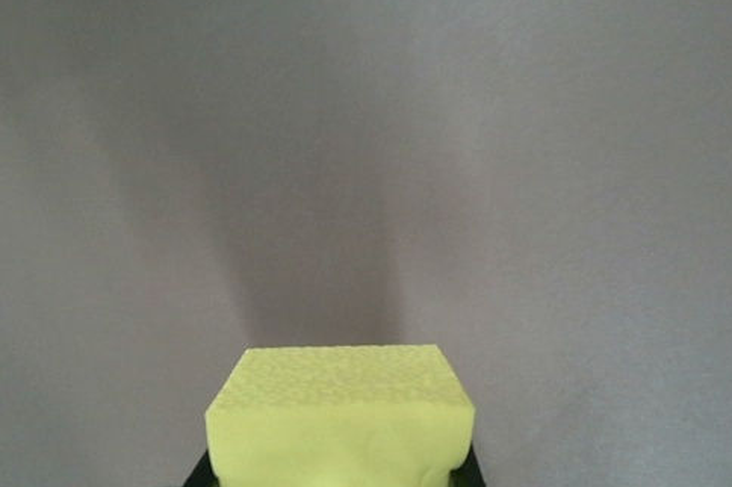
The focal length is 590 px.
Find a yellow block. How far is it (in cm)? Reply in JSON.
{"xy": [336, 443], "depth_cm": 13.2}
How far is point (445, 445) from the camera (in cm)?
13.3
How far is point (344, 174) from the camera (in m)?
0.247
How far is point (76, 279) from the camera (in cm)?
27.3
